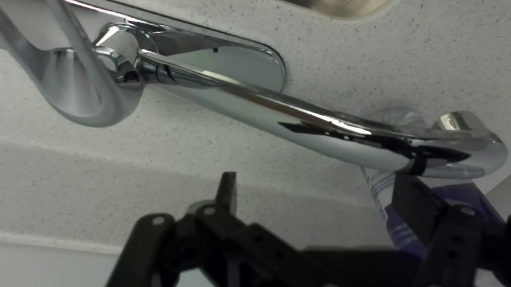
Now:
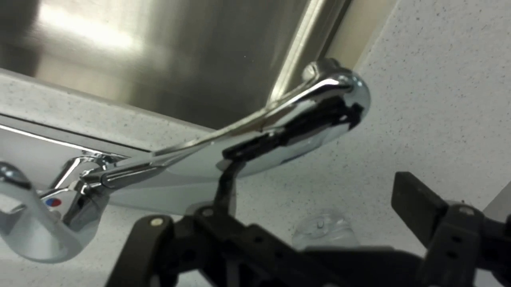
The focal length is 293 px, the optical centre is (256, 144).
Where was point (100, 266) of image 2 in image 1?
[149, 162]
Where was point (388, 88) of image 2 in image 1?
out of view
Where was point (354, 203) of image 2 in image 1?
[429, 93]
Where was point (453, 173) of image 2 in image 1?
out of view
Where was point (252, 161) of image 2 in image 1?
moved
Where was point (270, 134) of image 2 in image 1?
moved
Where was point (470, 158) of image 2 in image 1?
out of view
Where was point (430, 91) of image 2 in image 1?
out of view
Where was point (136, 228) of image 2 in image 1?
on the gripper
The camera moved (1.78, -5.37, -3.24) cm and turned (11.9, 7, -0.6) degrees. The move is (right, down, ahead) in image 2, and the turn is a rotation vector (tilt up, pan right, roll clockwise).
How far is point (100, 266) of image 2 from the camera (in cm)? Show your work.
Match in image 1: (149, 162)
Lens distortion: small
With the camera's turn undone = (149, 162) rotated by (-11.9, -7, 0.6) degrees = (101, 226)
Disparity in y = 226 - 266 = -40 px
Pixels from centre = 226 - 144 = 82 px
Depth = (focal length * move down - pixels from centre * move ahead) / disparity = (293 * (-5.37) - 82 * (-3.24)) / (-40) = (-1573.41 - (-265.68)) / (-40) = -1307.73 / (-40) = 32.7 cm
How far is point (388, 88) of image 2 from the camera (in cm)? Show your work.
Match in image 1: out of view, so can't triangulate
Estimated depth: about 26.8 cm
